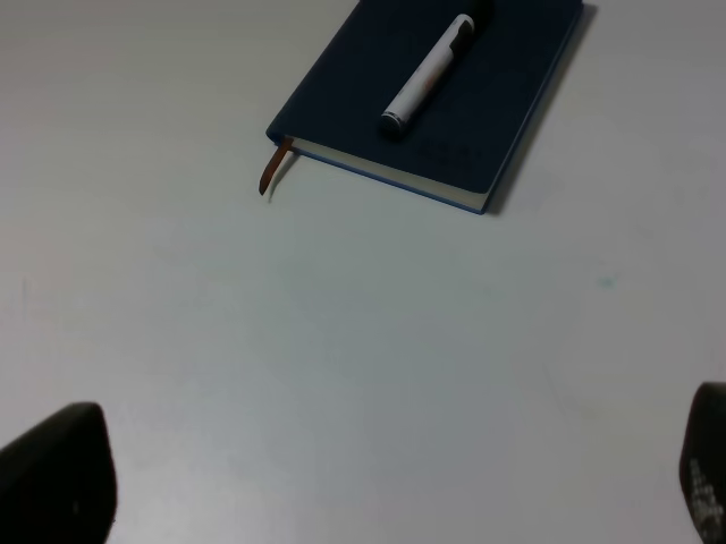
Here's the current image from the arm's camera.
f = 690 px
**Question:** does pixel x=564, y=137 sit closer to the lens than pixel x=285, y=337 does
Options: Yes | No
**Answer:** No

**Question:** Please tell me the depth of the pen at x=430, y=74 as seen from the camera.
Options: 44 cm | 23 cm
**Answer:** 44 cm

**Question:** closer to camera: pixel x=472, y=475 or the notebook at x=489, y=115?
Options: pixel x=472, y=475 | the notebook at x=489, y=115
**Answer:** pixel x=472, y=475

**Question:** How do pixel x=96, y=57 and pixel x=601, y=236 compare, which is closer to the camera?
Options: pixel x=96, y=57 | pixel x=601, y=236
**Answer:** pixel x=601, y=236

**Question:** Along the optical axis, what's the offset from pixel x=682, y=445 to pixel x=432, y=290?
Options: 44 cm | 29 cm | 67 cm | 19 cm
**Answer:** 29 cm

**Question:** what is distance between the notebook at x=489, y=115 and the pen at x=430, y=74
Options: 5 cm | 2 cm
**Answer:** 5 cm

